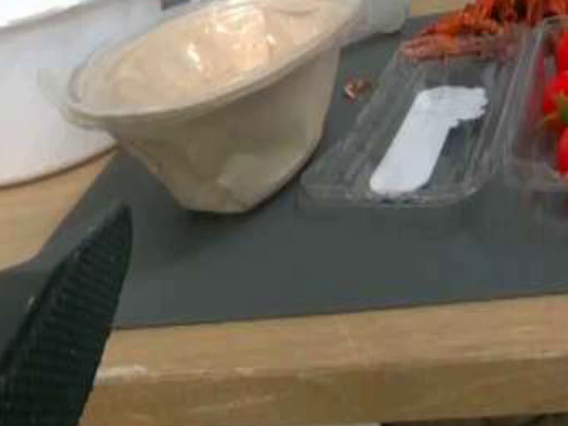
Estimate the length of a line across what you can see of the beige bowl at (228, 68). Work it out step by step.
Physical size ~ 12.5 cm
Edges: (168, 21), (319, 139)
Apparent size = sqrt((319 - 168)**2 + (139 - 21)**2) = 192 px
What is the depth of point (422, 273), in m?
0.230
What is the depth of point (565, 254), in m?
0.222
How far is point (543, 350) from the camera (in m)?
0.186
